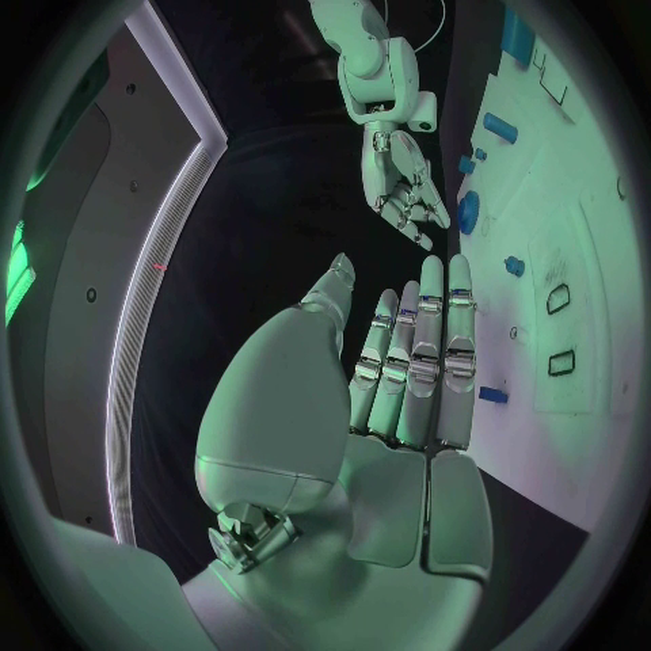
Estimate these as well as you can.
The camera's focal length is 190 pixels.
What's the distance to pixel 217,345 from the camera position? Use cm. It's roughly 76 centimeters from the lens.
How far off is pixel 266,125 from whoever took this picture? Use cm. 106 centimeters, roughly.
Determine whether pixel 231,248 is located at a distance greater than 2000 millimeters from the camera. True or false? false
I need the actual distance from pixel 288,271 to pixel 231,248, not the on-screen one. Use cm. Somewhere around 40 centimeters.
